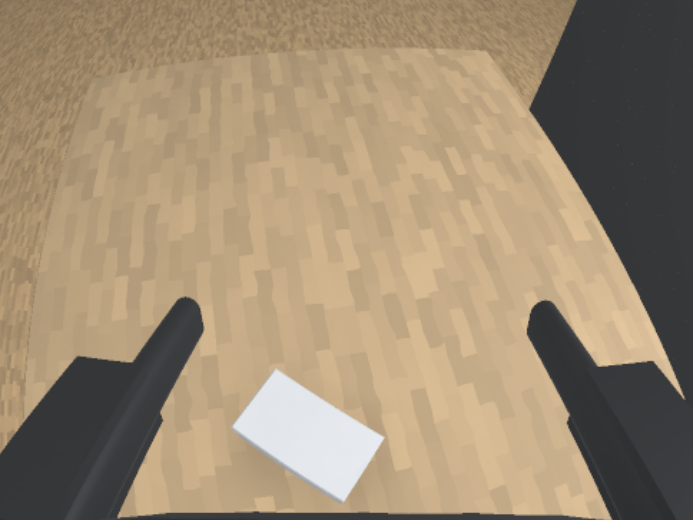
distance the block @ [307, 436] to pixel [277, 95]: 41 centimeters.
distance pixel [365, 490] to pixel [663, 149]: 55 centimeters.
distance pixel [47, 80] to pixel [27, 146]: 46 centimeters.
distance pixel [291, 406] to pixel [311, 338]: 8 centimeters.
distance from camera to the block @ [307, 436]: 27 centimeters.
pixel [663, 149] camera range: 47 centimeters.
